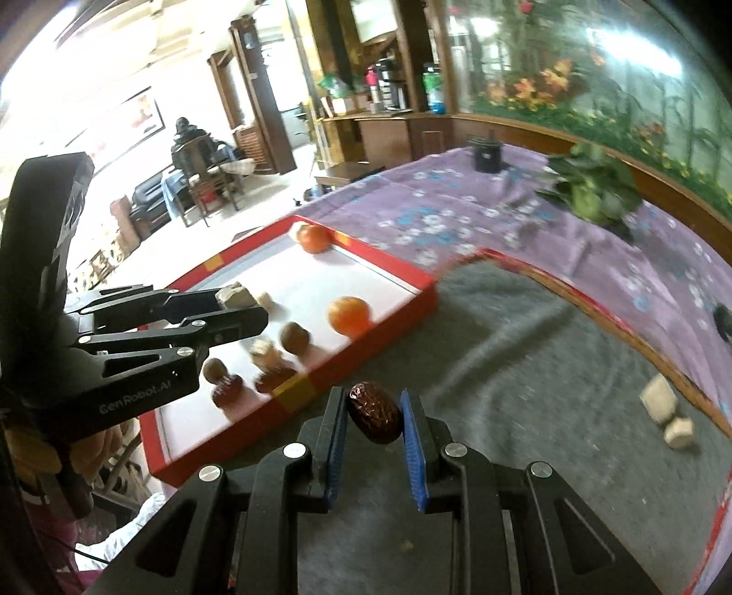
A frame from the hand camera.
Q1. From the camera's point of view, is pixel column 311, row 89 more than 3000mm away? Format: JSON
A1. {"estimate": false}

Q2. Farther one, pixel column 311, row 362 or pixel column 314, row 319? Format: JSON
A2. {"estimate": "pixel column 314, row 319"}

Q3. Is pixel column 539, row 116 nearer to the point the photo was taken from than the grey mat near column 525, row 367? Format: JSON
A3. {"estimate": false}

Q4. What is the distance between the camera and pixel column 331, row 289? Measure in millimeters. A rough figure will do. Format: JSON
A4. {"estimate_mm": 275}

Q5. Is it the case that pixel column 192, row 243 is closer to the camera than pixel column 531, row 335? Format: JSON
A5. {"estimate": false}

Q6. What's the spatial distance between the grey mat near column 525, row 367 and pixel column 539, row 116? Measure in millimeters. A rough figure will do. Format: JSON
A6. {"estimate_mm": 1330}

